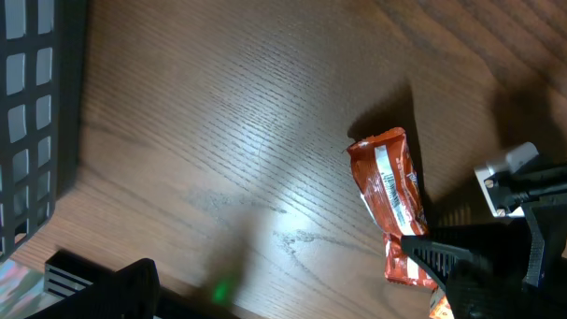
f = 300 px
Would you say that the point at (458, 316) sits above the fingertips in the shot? no
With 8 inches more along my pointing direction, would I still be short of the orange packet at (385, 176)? no
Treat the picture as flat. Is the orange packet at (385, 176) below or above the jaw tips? above
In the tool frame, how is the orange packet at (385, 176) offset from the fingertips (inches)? 2.6 inches right, 1.5 inches down, 5.6 inches forward
